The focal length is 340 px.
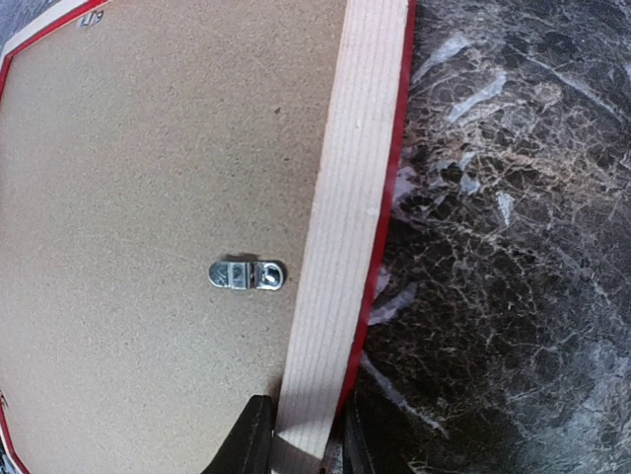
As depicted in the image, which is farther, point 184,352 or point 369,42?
point 184,352

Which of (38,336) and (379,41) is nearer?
(379,41)

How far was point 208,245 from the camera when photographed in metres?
0.104

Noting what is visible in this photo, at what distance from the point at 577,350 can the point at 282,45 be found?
0.128 m

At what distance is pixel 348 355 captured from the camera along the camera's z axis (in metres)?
0.081

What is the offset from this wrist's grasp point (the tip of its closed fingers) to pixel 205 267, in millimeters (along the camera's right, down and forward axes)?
(-33, -43, 11)

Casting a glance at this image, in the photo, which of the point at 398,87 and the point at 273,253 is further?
the point at 273,253

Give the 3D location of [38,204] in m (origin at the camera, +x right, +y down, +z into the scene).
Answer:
(-0.147, -0.018, 0.144)

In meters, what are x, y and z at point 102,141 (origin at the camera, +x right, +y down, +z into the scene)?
(-0.087, -0.041, 0.122)

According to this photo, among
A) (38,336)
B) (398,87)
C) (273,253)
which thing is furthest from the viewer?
(38,336)

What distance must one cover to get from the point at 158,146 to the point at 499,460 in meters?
0.157

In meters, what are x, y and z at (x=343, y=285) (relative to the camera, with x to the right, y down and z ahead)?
(0.009, 0.012, 0.081)

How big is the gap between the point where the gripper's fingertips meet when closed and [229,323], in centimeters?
3.6

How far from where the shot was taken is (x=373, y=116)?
78 millimetres

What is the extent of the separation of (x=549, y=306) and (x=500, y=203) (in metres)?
0.032

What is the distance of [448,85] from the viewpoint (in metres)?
0.085

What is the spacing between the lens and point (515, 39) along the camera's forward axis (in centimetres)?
7.6

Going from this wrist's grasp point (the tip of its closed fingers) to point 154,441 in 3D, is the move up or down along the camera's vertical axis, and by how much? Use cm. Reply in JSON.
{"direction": "down", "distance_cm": 3.7}

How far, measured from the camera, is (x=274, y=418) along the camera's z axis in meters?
0.091

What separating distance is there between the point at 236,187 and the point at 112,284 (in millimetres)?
70

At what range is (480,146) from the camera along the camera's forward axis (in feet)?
0.270

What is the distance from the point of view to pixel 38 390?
160mm

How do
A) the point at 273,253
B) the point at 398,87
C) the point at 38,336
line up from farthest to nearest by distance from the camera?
the point at 38,336
the point at 273,253
the point at 398,87

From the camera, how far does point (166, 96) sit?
10.9 cm

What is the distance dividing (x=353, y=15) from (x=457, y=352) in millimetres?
99

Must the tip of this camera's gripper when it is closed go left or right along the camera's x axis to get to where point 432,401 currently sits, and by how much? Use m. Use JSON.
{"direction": "right", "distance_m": 0.037}

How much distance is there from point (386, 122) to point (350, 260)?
0.112ft
